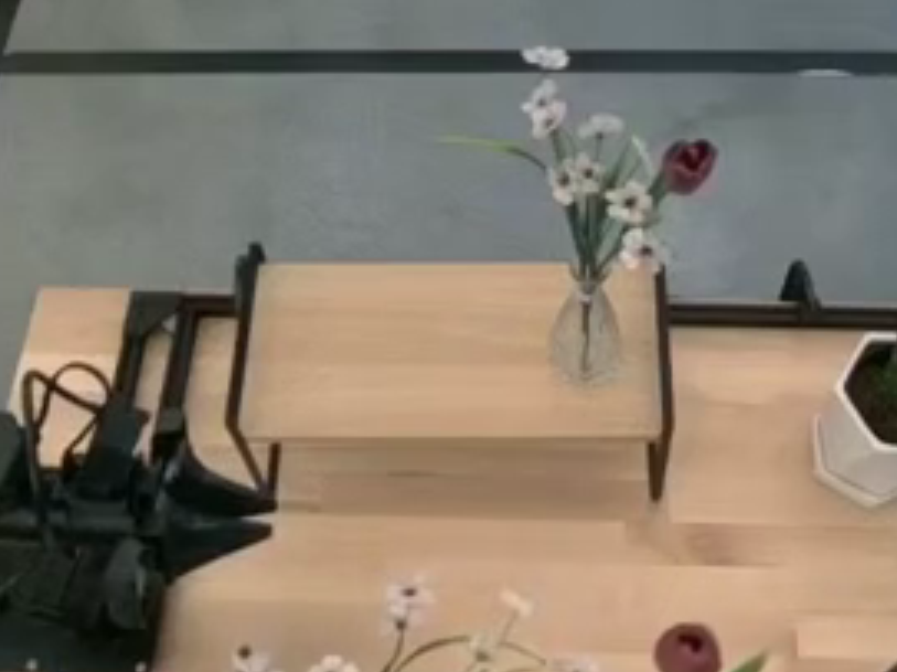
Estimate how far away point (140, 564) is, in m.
0.676
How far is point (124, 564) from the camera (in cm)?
67.3
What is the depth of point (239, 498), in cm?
77.4
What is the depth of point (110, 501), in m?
0.715
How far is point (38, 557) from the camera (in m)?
0.906
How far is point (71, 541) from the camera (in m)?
0.733
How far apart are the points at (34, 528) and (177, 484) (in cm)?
9.9
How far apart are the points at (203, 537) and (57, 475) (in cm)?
10.7
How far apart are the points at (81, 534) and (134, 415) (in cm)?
9.3
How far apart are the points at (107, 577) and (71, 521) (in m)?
0.077
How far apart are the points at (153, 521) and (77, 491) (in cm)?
5.4
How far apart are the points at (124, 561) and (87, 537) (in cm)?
7.4
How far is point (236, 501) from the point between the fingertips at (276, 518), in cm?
3.4
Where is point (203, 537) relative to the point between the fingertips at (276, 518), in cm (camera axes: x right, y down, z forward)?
-4.4, 1.3, -2.8
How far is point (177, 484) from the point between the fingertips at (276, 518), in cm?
7.8
